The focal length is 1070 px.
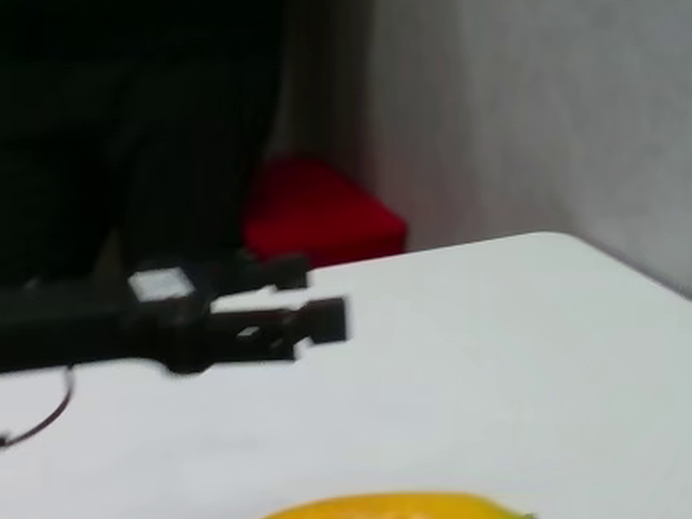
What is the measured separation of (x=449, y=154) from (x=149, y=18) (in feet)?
1.188

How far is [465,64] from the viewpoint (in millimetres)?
1113

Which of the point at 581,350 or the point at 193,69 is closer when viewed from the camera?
the point at 581,350

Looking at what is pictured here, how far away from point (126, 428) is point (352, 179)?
2.723 ft

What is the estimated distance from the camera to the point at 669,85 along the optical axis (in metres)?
0.838

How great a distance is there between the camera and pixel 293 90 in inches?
61.26

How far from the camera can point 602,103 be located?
3.004 feet

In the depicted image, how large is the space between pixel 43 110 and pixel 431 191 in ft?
1.461

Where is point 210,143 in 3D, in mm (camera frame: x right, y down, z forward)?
(-152, -131, 1196)

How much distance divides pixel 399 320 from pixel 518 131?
0.324 metres

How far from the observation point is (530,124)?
1.021 m

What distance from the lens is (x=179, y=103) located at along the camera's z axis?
3.868ft

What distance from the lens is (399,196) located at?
131.3cm

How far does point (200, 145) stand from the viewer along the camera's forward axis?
3.906 ft

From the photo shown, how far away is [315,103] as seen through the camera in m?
1.508

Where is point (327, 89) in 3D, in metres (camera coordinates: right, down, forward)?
(-0.025, -0.233, 1.458)

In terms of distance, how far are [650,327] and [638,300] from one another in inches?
1.81

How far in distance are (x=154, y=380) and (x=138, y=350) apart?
0.943 ft

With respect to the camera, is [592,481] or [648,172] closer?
[592,481]

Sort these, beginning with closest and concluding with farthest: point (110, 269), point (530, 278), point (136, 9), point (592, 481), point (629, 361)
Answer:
point (592, 481) < point (629, 361) < point (530, 278) < point (136, 9) < point (110, 269)

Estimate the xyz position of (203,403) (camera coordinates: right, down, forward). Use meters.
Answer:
(-0.091, 0.093, 0.684)

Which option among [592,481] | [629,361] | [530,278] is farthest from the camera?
[530,278]

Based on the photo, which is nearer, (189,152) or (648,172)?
(648,172)
